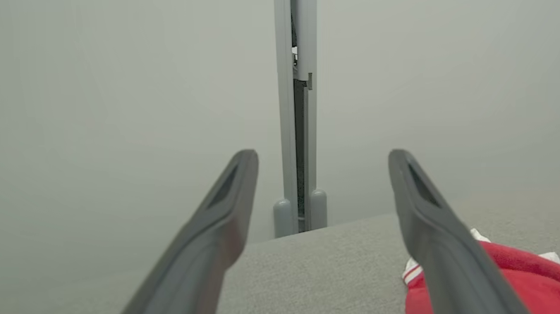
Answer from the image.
1. I'd like the distance from the camera to point <266, 57>. Use inches. Say it as you would aloud.
Twenty-five inches.
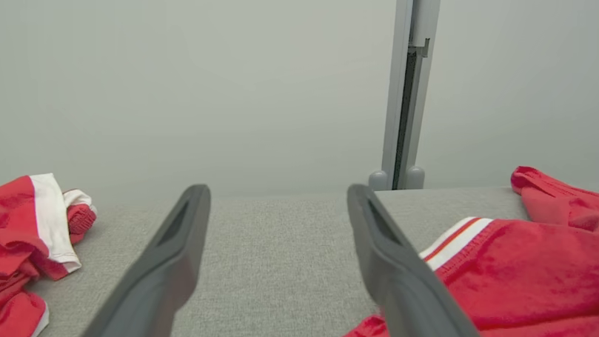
2. I'd like the distance from the camera to point <480, 148>. Use inches. Say it as you would aloud.
Thirty inches.
